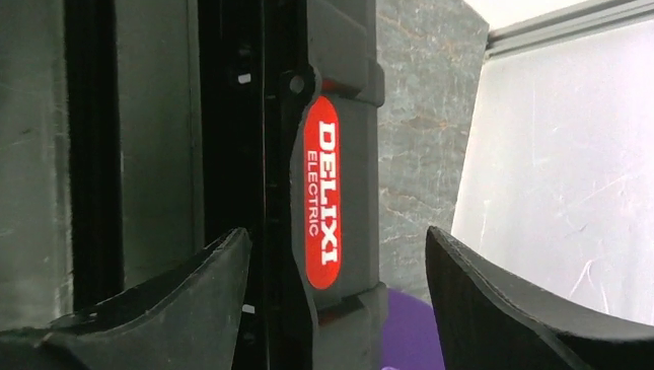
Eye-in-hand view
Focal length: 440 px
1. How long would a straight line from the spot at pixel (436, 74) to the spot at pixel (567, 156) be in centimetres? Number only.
17.8
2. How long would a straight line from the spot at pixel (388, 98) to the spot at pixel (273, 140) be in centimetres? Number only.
33.5
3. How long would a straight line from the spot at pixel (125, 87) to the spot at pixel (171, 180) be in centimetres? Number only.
3.4
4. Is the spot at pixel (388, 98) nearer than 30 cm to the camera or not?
no
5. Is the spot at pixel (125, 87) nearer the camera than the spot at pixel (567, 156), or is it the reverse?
spot at pixel (125, 87)
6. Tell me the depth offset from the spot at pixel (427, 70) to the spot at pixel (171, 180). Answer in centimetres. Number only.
-35.0
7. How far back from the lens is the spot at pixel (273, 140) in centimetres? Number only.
15.2
